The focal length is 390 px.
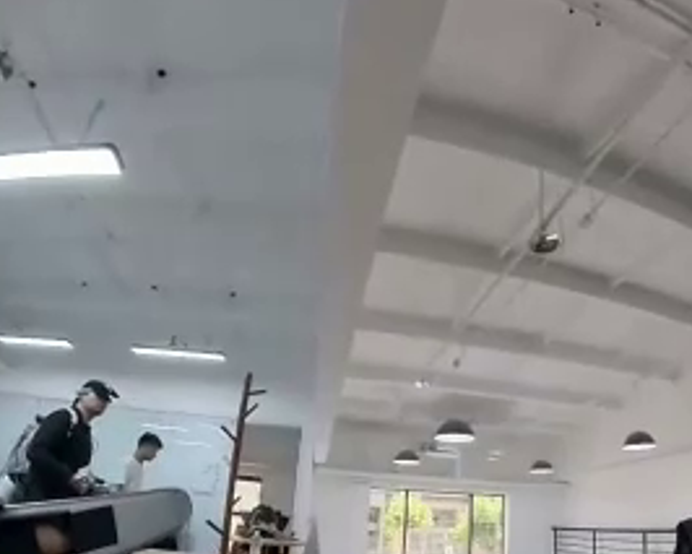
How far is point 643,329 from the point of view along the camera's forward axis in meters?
4.66

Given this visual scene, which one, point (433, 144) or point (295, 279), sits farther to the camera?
point (295, 279)

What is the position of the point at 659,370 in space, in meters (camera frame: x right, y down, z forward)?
(5.154, 1.190, 5.286)

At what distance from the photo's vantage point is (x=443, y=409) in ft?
21.75

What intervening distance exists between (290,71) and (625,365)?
233.75 inches

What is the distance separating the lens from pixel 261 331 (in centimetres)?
598.9

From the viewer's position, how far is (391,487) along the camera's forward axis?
6.12 m

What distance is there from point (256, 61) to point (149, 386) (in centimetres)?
486.4

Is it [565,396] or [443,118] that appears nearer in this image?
[443,118]

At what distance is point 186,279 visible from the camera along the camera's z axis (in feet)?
16.54

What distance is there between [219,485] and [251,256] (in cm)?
328.1

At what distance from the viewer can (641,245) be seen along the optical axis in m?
3.54

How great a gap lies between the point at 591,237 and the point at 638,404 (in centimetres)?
427.5

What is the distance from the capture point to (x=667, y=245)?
3.44 meters

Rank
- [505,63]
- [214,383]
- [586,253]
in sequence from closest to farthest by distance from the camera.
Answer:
[505,63], [586,253], [214,383]

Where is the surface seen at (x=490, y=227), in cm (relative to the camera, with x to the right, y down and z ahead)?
(137.9, -52.6, 383.7)

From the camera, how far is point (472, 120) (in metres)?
2.83

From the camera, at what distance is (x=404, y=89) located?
105.0 centimetres

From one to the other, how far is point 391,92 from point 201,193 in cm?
311.2

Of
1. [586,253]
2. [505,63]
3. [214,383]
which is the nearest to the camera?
[505,63]

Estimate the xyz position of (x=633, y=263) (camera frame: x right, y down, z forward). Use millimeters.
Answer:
(3067, -334, 3797)

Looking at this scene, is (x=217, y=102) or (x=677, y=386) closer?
(x=217, y=102)

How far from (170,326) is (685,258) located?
684.2 cm
